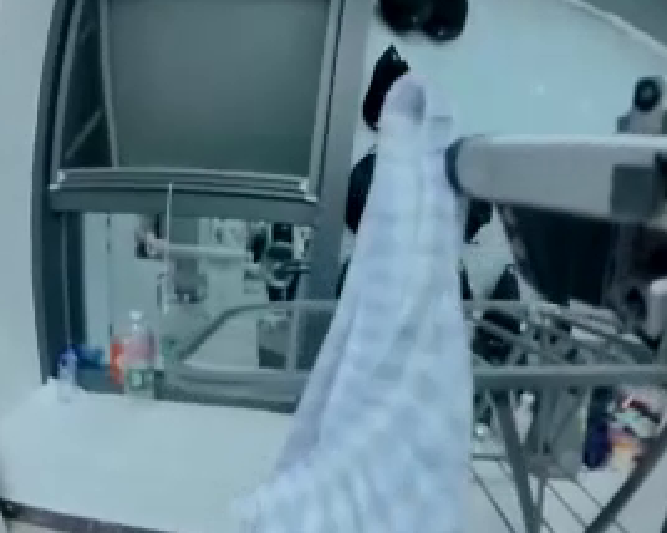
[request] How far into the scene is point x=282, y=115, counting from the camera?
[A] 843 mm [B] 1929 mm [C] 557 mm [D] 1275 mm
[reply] D
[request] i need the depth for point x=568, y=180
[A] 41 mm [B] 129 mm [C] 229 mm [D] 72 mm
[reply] B
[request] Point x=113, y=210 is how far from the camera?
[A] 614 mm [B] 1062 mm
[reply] B
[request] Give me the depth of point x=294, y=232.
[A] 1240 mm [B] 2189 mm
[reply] A
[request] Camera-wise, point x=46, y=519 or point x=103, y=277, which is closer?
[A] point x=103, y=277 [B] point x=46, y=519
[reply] B
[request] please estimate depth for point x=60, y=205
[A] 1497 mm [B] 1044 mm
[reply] B
